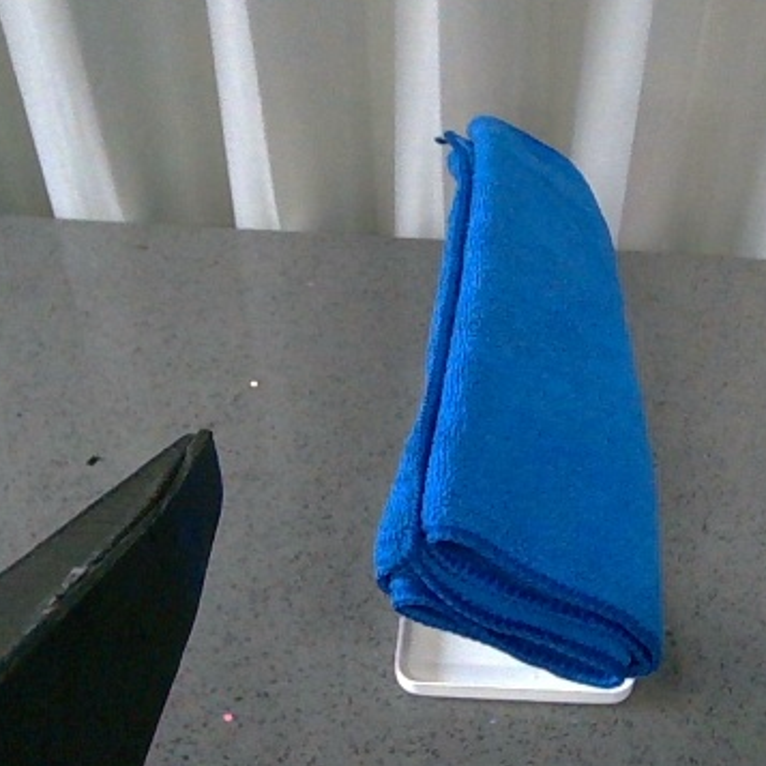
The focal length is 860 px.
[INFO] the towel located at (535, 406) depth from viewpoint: 32.6 cm
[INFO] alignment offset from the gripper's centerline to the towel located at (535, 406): 1.3 cm to the right and 13.2 cm down
